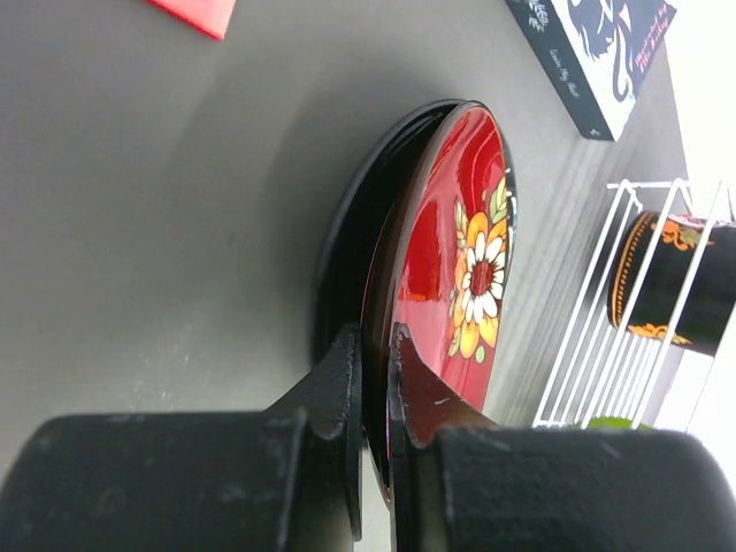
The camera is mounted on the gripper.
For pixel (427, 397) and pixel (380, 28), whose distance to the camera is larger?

Pixel (380, 28).

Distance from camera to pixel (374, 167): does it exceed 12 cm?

Yes.

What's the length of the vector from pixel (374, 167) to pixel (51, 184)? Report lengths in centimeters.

10.6 cm.

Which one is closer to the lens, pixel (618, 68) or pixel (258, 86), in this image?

Pixel (258, 86).

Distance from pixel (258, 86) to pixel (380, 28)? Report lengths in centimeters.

5.6 cm.

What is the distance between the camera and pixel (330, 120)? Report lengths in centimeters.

16.1 cm.

